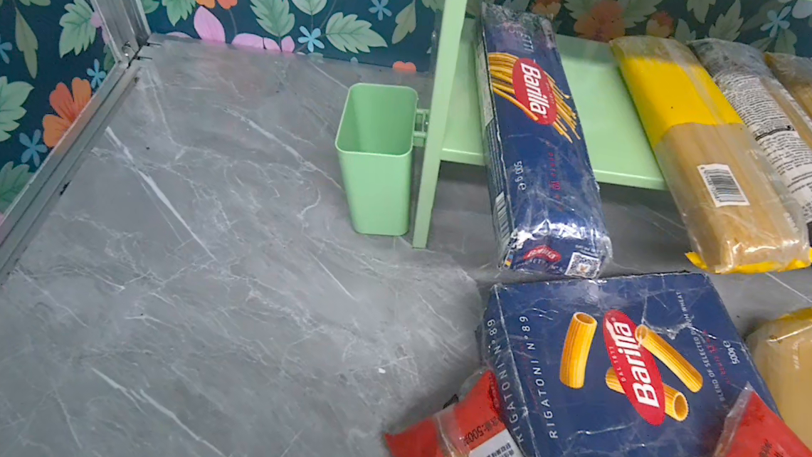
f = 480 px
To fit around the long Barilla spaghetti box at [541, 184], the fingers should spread 69 millimeters.
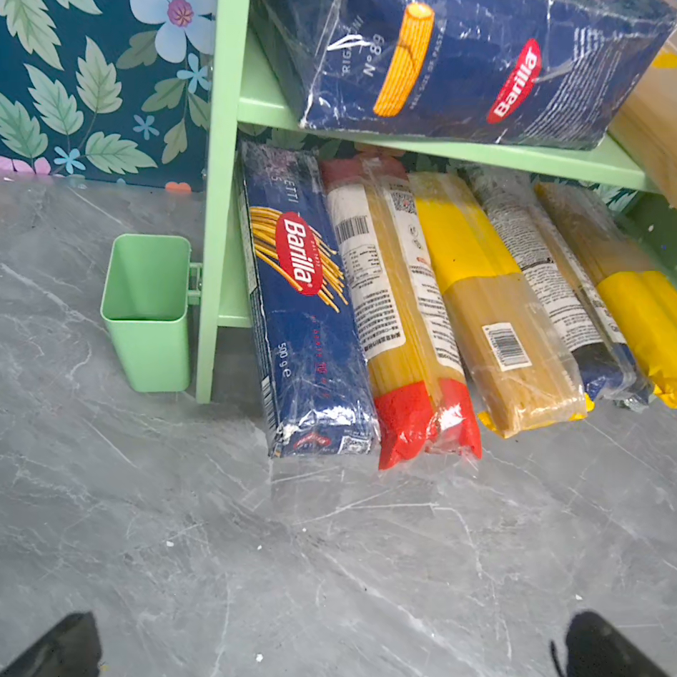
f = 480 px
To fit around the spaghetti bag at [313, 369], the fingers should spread 66 millimeters.
